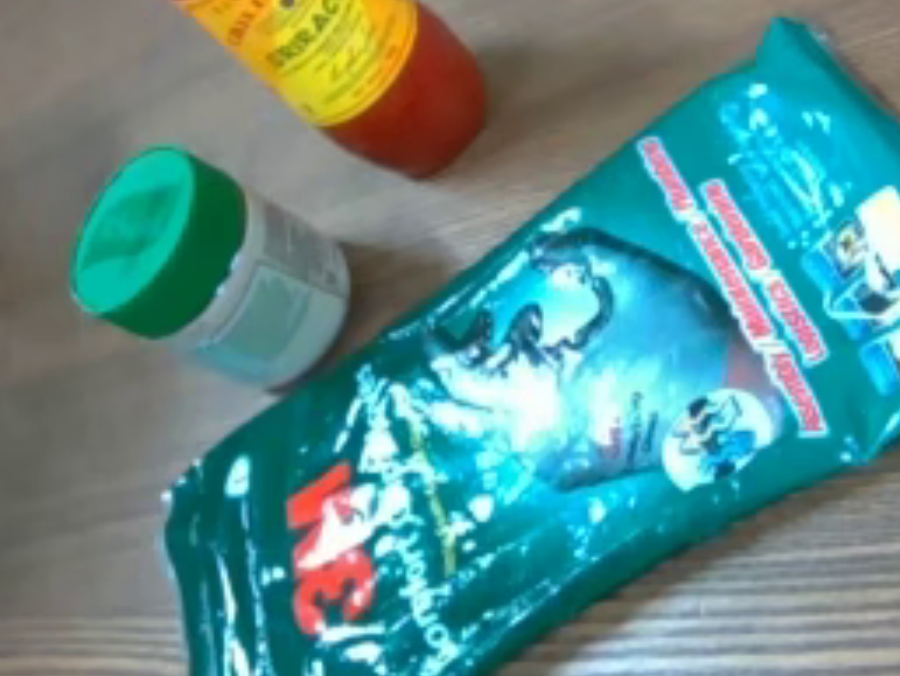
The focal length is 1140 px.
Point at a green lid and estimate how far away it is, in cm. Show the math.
Position in the image: (162, 232)
Opposite edges: (117, 325), (198, 162)
Apparent span = sqrt((198 - 117)^2 + (325 - 162)^2) = 182 px
Real span ≈ 6.1 cm
Depth = focal length * real span / apparent span = 1140 * 6.1 / 182 = 38.2 cm
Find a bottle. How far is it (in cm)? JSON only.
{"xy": [372, 68], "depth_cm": 39.3}
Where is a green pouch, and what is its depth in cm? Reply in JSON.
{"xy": [730, 320], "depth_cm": 32.1}
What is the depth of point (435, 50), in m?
0.412
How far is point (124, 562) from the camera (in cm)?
45.3
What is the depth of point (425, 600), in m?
0.338
